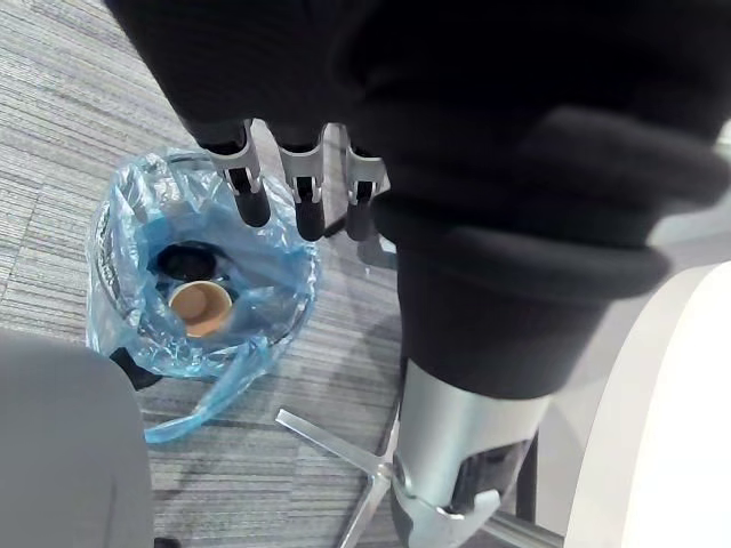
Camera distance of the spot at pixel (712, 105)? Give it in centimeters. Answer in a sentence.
In camera coordinates, the spot at pixel (712, 105) has a depth of 4 centimeters.

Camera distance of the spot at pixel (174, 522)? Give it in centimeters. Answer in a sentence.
In camera coordinates, the spot at pixel (174, 522) has a depth of 51 centimeters.

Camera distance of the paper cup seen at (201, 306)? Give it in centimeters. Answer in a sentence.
In camera coordinates, the paper cup seen at (201, 306) has a depth of 52 centimeters.

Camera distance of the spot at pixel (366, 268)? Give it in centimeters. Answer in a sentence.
In camera coordinates, the spot at pixel (366, 268) has a depth of 75 centimeters.

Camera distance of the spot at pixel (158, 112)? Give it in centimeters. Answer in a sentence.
In camera coordinates, the spot at pixel (158, 112) has a depth of 57 centimeters.

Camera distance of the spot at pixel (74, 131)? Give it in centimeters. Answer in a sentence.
In camera coordinates, the spot at pixel (74, 131) has a depth of 51 centimeters.

